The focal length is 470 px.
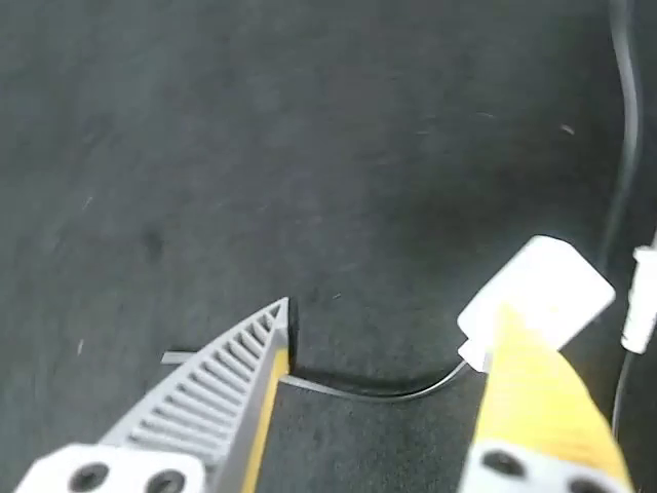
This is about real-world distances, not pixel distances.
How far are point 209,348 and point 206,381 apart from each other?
0.41 inches

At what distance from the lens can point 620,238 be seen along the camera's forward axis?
0.595 ft

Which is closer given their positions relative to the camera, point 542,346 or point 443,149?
point 542,346

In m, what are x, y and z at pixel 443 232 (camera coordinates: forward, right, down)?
(0.186, 0.050, -0.003)

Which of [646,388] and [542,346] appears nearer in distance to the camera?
[542,346]

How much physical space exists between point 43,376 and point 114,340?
0.122 ft

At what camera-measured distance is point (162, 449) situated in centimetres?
8.0

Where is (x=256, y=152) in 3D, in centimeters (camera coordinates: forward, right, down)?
(19.0, -2.5, -3.6)

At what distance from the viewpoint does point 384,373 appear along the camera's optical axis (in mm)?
193

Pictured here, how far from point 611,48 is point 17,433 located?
29.4 centimetres

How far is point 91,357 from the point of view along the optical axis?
20.3 cm

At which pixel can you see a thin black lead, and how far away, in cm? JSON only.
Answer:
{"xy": [379, 396], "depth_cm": 19.3}

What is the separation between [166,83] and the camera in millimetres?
191

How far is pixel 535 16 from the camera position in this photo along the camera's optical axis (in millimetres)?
177

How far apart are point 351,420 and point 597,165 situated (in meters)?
0.14

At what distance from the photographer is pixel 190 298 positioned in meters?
0.20

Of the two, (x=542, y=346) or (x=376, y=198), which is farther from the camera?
(x=376, y=198)

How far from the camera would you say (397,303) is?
190 mm
